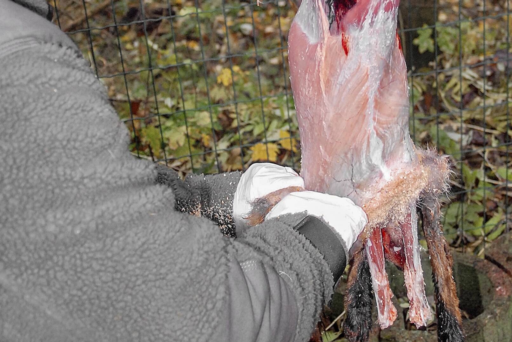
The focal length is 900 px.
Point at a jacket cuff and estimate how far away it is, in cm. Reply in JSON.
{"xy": [325, 244], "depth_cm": 102.4}
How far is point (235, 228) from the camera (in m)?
1.294
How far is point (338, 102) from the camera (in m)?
1.155
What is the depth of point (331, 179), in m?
1.192
